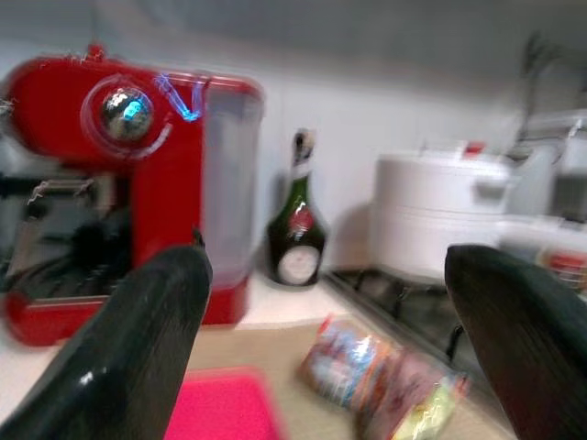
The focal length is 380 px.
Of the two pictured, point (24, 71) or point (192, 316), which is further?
point (24, 71)

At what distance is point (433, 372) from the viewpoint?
0.250m

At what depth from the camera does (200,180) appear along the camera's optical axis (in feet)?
1.285

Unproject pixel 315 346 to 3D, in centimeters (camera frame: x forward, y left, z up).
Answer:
(31.1, -1.9, -10.5)

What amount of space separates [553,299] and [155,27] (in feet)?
2.053

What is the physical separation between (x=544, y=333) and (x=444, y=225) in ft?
1.513

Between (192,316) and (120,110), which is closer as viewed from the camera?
(192,316)

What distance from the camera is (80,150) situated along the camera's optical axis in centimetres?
34.8

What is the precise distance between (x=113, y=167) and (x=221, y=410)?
0.881 ft

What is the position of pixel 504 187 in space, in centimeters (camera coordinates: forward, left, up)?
(49.9, -28.7, 4.6)

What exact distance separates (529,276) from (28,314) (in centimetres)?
42.6

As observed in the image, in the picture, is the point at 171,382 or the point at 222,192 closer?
the point at 171,382

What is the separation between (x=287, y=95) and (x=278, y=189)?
6.40 inches

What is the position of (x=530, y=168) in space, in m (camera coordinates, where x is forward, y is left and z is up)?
(0.623, -0.403, 0.091)

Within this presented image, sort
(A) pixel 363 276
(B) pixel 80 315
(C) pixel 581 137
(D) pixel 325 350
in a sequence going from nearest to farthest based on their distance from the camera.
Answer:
(D) pixel 325 350, (B) pixel 80 315, (A) pixel 363 276, (C) pixel 581 137

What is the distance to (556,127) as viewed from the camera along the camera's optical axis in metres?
0.767

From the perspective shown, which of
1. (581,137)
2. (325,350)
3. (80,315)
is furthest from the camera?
(581,137)

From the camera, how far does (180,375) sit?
78 mm

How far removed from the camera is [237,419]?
19.7cm

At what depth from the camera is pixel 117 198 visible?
431 mm

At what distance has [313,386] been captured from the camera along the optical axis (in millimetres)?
322

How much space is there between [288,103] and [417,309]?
1.298ft

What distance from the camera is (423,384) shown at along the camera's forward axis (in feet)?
0.796
